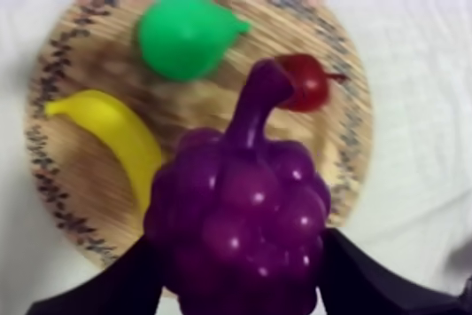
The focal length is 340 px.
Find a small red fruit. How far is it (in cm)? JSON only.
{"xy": [309, 78], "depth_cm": 25.8}
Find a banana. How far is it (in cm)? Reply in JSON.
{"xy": [98, 113], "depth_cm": 25.3}
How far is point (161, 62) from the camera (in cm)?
24.0
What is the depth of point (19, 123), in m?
0.274
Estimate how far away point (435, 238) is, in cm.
36.8
